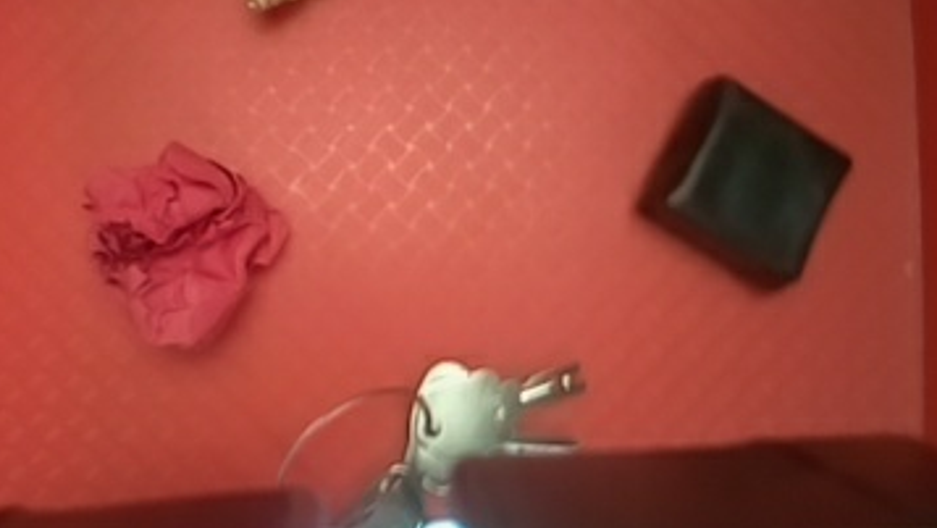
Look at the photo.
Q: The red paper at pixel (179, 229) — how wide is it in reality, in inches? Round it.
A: roughly 2 inches
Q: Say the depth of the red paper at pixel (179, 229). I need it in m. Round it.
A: roughly 0.23 meters
